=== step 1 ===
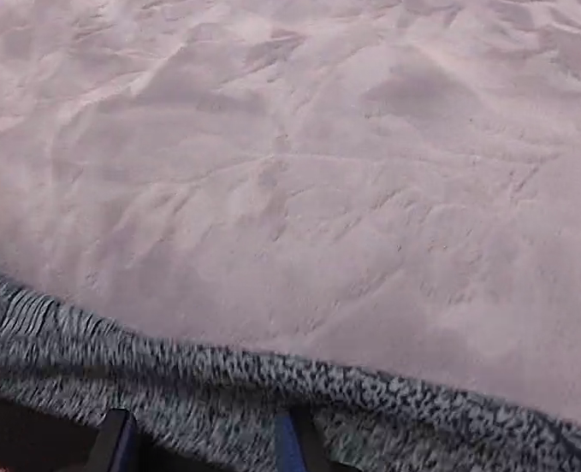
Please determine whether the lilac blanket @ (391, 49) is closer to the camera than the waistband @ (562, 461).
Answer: No.
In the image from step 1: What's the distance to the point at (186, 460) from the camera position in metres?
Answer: 0.115
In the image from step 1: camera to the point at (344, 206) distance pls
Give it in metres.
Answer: 0.143
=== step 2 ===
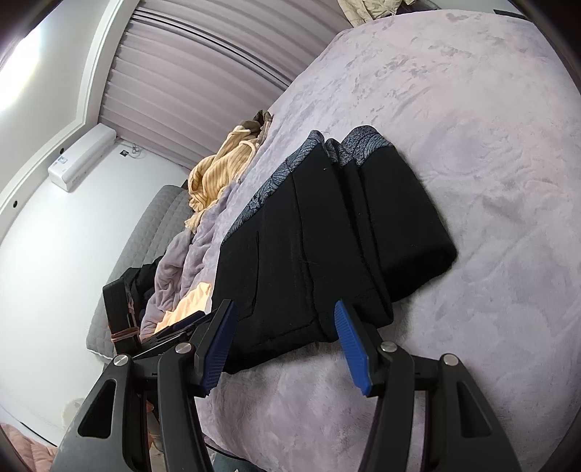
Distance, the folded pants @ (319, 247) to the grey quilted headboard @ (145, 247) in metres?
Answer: 1.781
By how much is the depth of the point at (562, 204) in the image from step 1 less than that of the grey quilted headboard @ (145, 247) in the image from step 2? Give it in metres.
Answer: 1.409
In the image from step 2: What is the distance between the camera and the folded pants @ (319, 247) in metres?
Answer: 0.158
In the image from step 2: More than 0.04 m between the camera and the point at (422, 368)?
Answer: Yes.
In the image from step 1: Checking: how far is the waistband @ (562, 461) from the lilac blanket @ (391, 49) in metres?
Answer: 0.136
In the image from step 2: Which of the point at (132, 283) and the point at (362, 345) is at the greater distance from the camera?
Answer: point at (132, 283)
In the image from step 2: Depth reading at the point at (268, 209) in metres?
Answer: 0.242
